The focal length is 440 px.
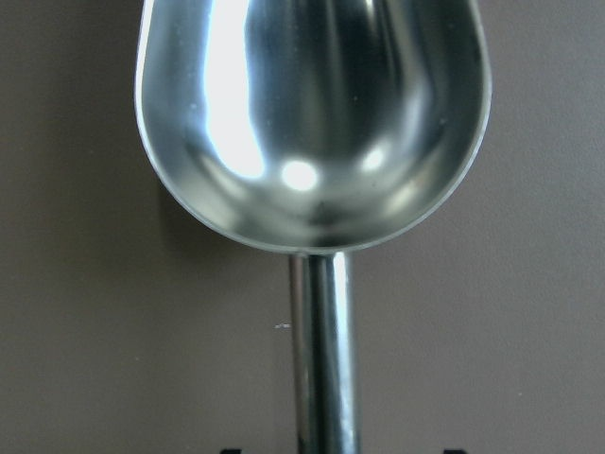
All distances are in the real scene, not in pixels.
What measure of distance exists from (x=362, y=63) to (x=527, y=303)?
0.361 ft

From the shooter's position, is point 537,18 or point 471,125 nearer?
point 471,125

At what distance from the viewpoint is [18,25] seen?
16.0 centimetres

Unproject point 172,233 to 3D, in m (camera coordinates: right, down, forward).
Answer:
(-0.050, 0.003, 0.168)

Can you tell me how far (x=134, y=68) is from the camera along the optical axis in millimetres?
161

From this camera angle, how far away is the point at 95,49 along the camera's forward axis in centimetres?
16.1

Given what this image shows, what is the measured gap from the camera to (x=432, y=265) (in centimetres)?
16.8

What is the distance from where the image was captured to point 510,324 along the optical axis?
0.558 feet

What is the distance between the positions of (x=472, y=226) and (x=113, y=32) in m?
0.151

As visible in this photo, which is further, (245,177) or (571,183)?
(571,183)

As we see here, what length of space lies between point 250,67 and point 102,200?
0.254 ft

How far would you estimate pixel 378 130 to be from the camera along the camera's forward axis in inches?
5.47

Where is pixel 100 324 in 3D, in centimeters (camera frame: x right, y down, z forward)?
(-8.0, 3.9, 17.2)

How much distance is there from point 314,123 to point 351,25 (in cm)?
3.4

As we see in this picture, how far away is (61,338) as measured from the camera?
173 millimetres

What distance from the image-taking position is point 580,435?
175mm

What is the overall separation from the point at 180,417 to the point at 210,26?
0.481ft

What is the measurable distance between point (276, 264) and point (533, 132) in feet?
0.354

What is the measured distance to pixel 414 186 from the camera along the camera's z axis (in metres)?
0.130

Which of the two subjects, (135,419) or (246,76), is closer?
(246,76)

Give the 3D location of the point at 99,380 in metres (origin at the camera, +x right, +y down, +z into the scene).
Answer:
(-0.082, 0.062, 0.175)
